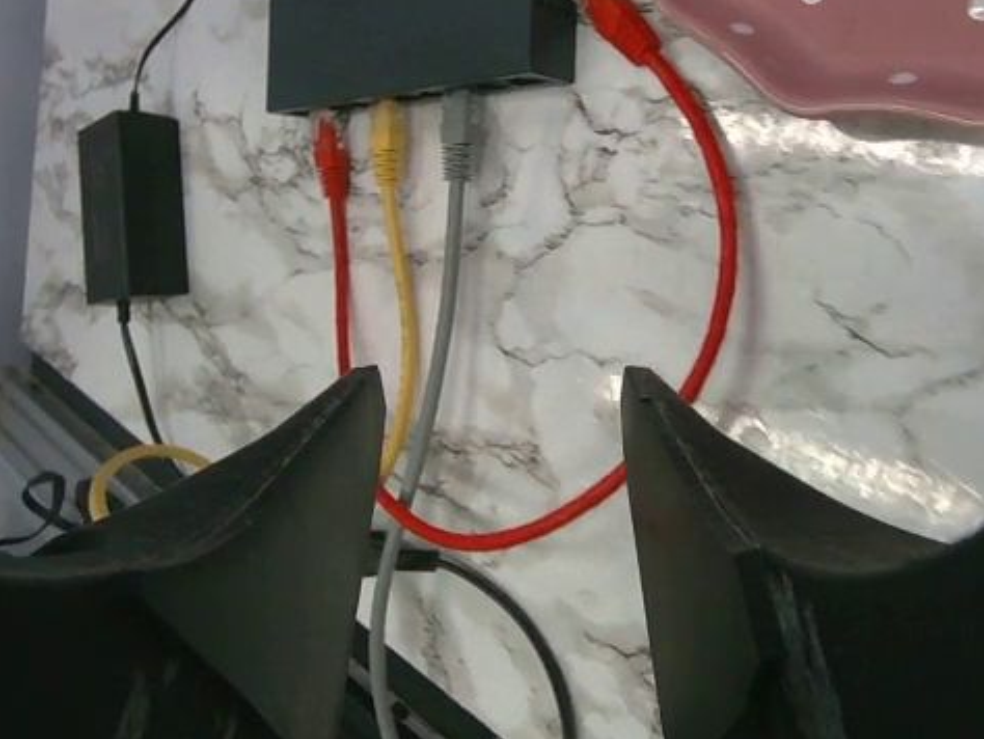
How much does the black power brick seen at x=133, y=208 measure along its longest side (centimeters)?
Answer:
I'd guess 10.4 cm.
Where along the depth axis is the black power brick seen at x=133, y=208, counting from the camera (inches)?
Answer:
About 17.6 in from the camera.
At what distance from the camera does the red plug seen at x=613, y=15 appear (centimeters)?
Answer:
It's 26.2 cm away.
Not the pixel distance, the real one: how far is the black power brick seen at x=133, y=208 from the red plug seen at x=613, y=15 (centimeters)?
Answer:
About 31.2 cm apart.
